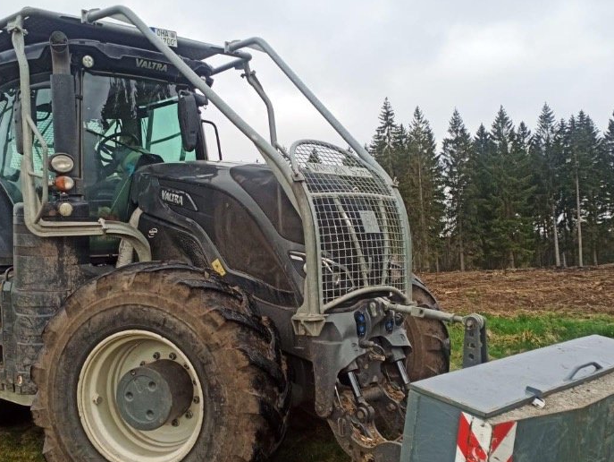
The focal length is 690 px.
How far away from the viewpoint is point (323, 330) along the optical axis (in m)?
3.46

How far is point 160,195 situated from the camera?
4326mm

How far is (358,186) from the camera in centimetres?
408

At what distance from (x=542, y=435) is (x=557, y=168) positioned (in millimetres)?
50702

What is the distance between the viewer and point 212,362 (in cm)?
319

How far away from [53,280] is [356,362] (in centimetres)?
195

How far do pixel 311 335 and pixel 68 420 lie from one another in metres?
1.37

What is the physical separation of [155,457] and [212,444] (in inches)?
20.3

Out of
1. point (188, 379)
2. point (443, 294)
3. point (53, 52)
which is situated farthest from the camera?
point (443, 294)

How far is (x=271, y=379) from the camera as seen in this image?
10.5 ft

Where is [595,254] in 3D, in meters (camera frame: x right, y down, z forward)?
(20.40, 1.72, 50.67)

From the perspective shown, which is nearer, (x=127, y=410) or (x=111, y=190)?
(x=127, y=410)

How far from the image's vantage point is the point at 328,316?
3483 millimetres

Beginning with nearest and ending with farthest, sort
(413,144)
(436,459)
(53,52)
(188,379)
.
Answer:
1. (436,459)
2. (188,379)
3. (53,52)
4. (413,144)

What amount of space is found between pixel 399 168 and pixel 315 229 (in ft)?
132

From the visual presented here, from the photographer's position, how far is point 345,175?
4.07 meters

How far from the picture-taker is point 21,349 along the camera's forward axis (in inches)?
162

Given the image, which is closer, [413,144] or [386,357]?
[386,357]

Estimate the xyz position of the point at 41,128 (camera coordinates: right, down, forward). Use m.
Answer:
(-1.78, -0.69, 4.54)

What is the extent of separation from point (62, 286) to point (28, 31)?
1668 millimetres

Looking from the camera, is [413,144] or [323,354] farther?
[413,144]

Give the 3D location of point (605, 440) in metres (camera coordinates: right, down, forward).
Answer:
(1.21, 0.86, 2.89)

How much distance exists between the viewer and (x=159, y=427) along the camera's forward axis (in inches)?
136
